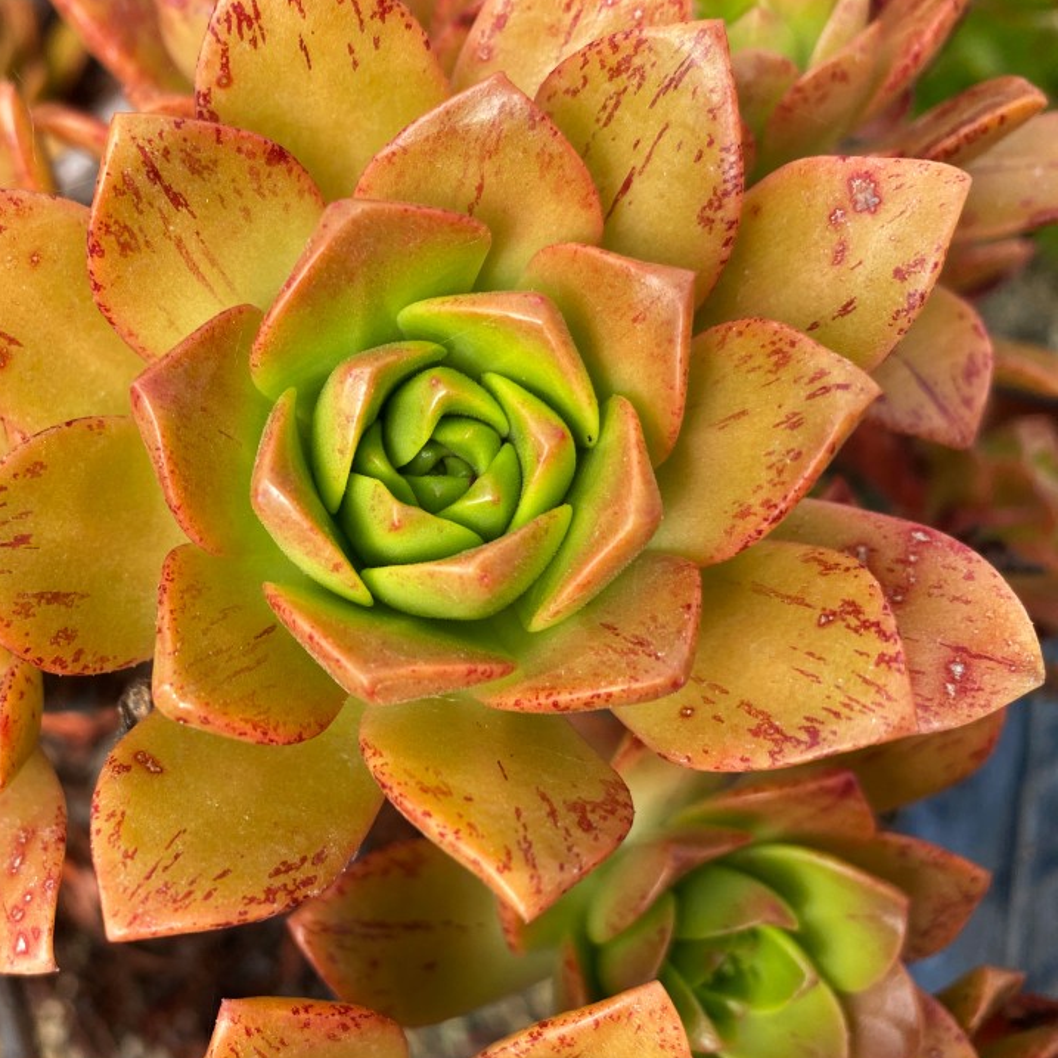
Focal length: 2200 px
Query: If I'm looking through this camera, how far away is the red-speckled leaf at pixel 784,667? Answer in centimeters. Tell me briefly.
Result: The depth of the red-speckled leaf at pixel 784,667 is 27.1 centimetres.
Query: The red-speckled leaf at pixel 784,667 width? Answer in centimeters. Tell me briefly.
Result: The width of the red-speckled leaf at pixel 784,667 is 3.4 centimetres.
